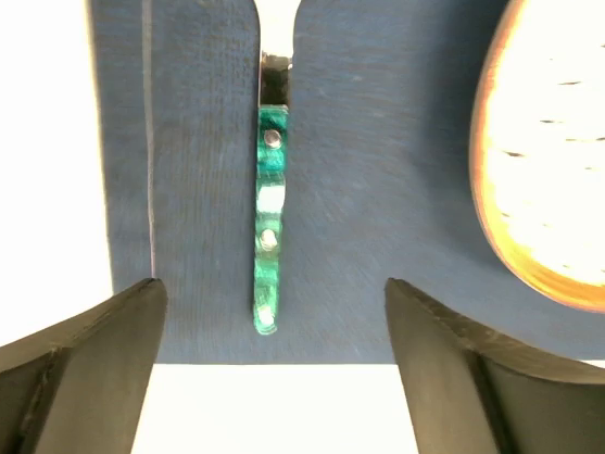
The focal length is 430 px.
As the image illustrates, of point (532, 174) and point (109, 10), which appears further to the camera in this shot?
point (532, 174)

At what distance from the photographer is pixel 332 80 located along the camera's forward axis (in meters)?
0.169

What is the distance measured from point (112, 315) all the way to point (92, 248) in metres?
0.097

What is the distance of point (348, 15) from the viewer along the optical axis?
6.24 inches

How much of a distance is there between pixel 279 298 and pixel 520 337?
0.157 meters

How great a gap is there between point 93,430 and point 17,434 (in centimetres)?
2.9

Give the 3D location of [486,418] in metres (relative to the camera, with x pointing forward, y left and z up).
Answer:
(0.075, -0.033, -0.034)

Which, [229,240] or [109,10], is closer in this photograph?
[109,10]

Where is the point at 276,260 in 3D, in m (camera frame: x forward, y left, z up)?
(0.204, 0.013, -0.016)

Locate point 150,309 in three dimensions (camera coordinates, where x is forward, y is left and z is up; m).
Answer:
(0.133, 0.048, -0.026)

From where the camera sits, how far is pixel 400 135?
18.5 cm

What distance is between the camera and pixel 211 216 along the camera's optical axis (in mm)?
190

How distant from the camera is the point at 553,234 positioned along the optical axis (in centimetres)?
21.0

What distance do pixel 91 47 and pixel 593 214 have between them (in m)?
0.235

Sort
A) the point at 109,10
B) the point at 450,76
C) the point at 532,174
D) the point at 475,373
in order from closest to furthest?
the point at 475,373, the point at 109,10, the point at 450,76, the point at 532,174

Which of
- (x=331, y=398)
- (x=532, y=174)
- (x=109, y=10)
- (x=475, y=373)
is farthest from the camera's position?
(x=331, y=398)

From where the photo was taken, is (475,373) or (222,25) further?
(222,25)

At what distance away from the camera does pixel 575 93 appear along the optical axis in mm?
182

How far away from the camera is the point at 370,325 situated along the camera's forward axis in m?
0.238

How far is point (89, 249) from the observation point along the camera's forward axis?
0.189 metres

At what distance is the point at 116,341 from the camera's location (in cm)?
10.7

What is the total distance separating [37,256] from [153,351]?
0.091 m

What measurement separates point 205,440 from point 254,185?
7.24 inches
